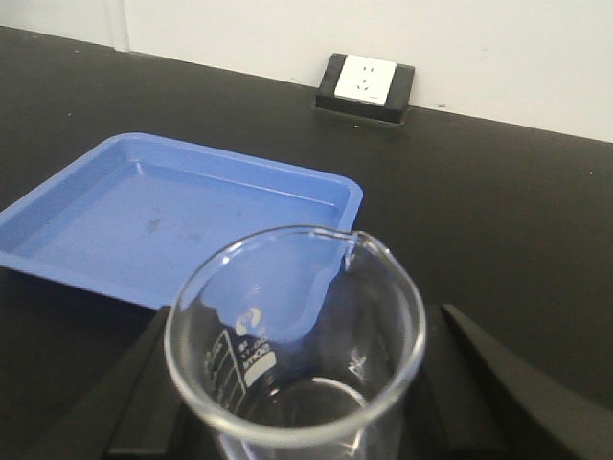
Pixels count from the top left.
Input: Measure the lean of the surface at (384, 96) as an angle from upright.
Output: About 58 deg.
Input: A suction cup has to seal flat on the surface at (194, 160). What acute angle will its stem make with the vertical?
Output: About 70 deg.
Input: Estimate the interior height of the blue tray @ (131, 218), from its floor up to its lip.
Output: About 0.031 m.
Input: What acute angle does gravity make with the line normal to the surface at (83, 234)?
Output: About 1 deg.
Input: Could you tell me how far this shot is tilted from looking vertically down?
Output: About 52 deg.
